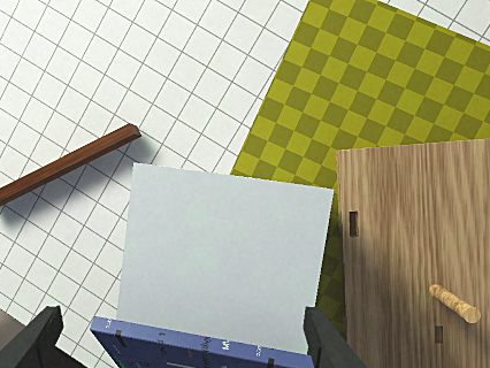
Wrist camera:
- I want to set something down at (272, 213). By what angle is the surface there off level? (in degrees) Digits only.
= 0
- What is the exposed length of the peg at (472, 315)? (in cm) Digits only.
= 7
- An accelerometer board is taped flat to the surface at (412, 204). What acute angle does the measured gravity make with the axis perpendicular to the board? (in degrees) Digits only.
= 0
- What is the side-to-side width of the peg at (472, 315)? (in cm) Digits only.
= 1
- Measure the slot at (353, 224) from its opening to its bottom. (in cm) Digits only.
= 1
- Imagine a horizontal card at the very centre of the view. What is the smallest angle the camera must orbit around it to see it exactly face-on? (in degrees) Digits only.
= 4
